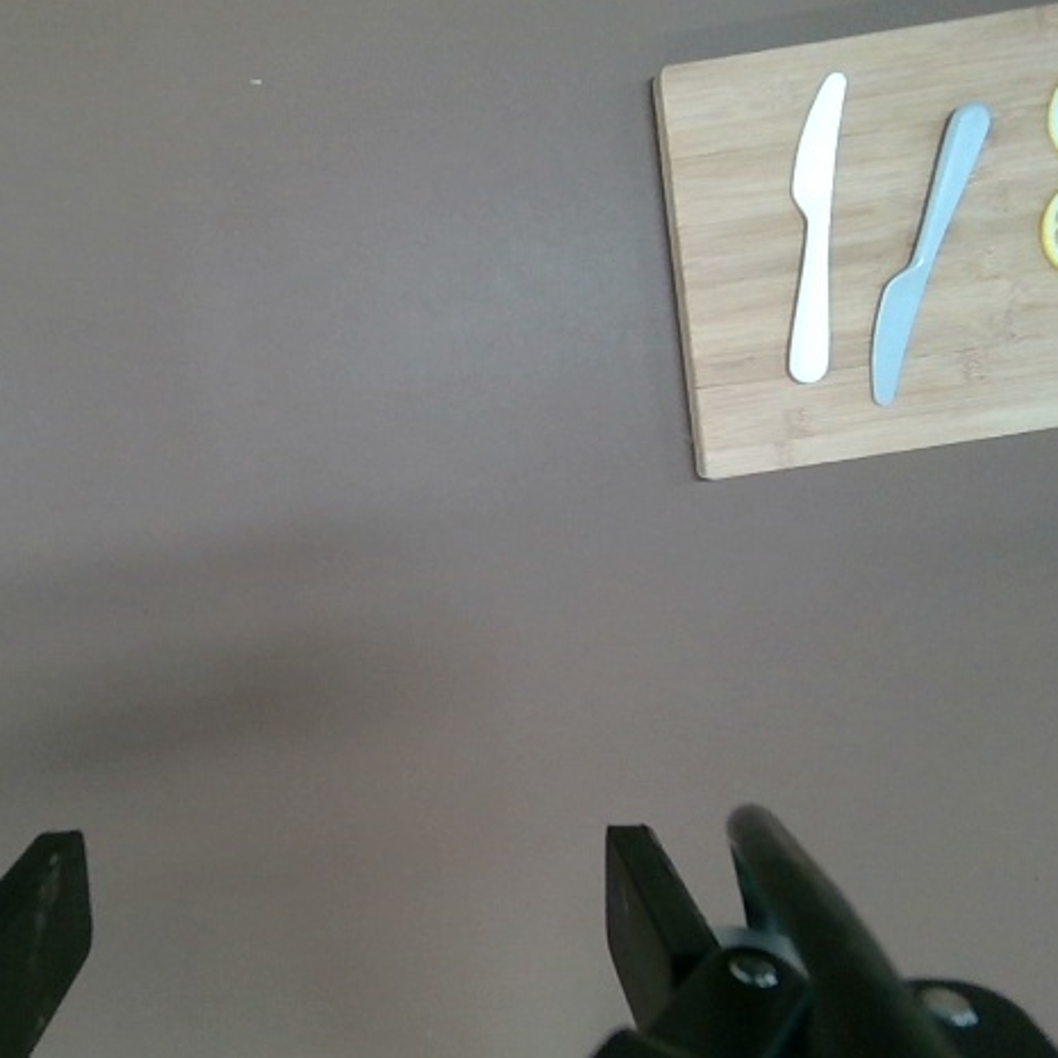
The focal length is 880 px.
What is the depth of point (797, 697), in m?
0.560
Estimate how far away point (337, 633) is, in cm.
55.0
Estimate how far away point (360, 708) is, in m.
0.556
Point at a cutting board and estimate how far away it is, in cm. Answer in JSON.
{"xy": [740, 290], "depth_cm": 51.3}
